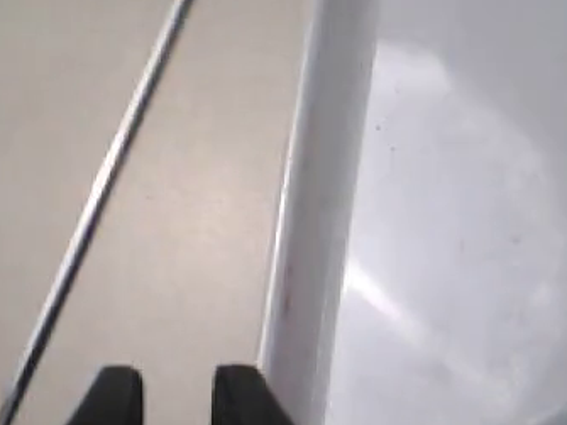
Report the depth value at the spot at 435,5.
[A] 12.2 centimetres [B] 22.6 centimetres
B
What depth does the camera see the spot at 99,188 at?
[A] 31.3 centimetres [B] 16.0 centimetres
A
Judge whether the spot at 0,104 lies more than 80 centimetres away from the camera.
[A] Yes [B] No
B
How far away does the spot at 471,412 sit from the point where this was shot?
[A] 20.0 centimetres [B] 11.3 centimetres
A
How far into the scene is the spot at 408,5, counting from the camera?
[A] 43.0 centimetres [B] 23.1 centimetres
B
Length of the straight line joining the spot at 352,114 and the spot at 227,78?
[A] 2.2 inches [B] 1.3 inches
A
